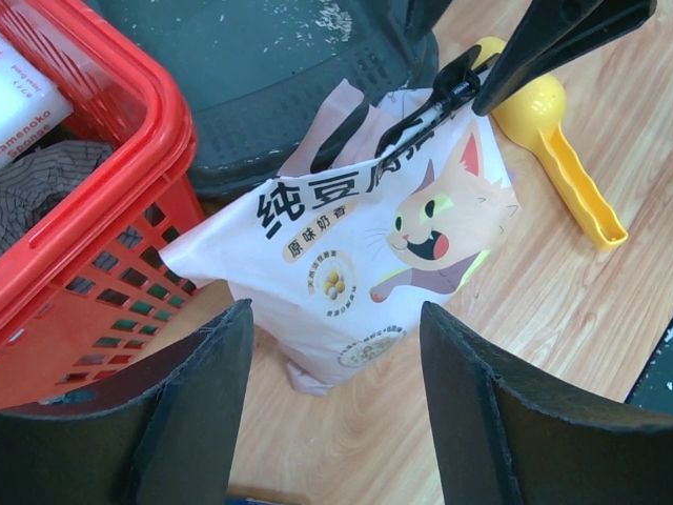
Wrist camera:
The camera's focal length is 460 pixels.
> Suppose the picture is rotated 180 degrees. Which side of the gripper would the yellow scoop at column 527, row 115 then be on, right or left?
Left.
> If the camera rolled a half turn around its lens axis, which side of the image would the yellow scoop at column 527, row 115 be on, left or right?
Left.
